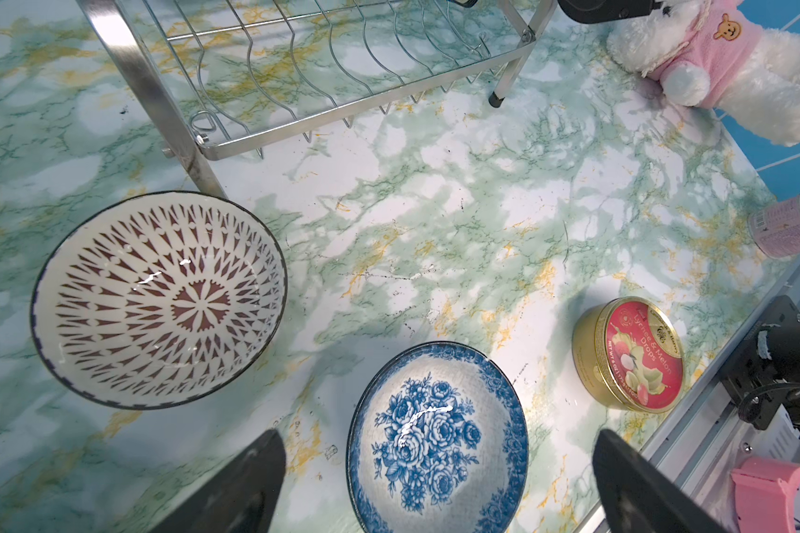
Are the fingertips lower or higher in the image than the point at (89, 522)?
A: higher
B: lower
A
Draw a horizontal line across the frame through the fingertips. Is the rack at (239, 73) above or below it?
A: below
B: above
B
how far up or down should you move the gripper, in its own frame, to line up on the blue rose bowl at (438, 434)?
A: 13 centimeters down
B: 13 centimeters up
A
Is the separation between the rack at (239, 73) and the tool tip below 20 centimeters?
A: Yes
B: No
B
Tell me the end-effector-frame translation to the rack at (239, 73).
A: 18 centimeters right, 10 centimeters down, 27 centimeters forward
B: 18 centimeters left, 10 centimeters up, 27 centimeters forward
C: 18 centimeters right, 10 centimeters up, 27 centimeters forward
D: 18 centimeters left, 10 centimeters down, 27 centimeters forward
B
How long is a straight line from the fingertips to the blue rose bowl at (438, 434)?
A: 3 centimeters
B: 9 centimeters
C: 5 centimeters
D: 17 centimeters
D
